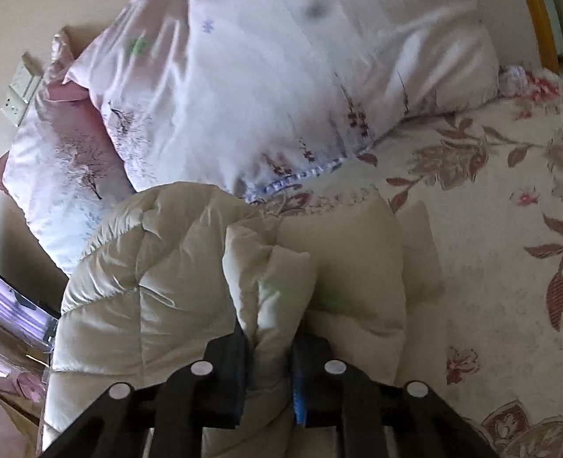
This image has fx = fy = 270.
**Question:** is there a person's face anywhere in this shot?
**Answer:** No, there's no face in view.

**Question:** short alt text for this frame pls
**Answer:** Gripper at a beige quilted item

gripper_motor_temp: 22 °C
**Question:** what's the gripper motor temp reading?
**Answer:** 22 °C

**Question:** the depth at the floral pillow at column 291, row 73 in inches? Number only.
**Answer:** 8.3

**Question:** How far is the spot at column 176, row 382 located from the floral pillow at column 291, row 73 in inches? Number only.
**Answer:** 9.4

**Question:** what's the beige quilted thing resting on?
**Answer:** It's on a surface covered in floral-patterned fabric.

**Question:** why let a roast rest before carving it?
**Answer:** Resting helps the meat hold on to its juices when you cut it.

